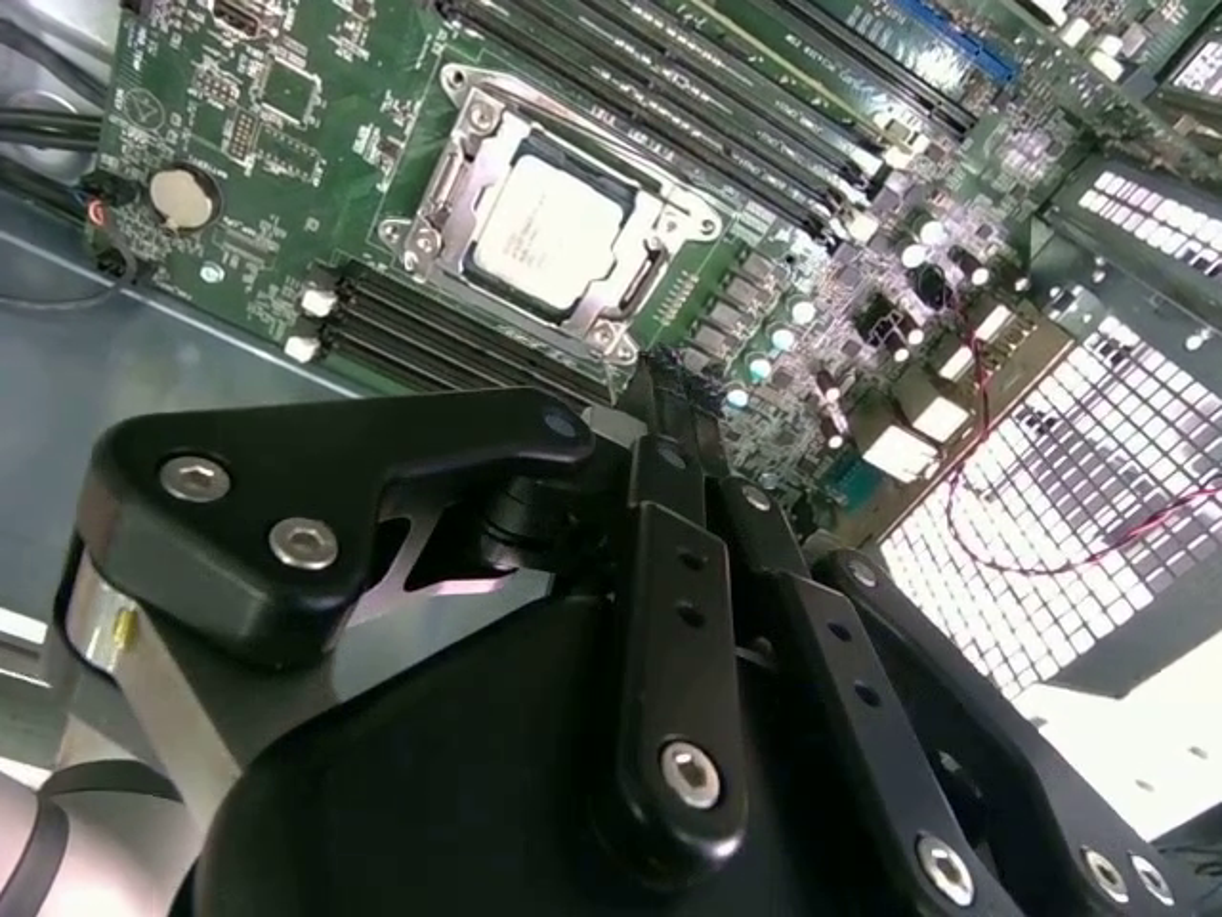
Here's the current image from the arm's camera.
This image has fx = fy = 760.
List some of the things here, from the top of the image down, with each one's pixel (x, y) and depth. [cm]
1. green motherboard: [800, 207], 25.4 cm
2. silver computer processor: [529, 209], 25.0 cm
3. red wire: [1158, 520], 19.3 cm

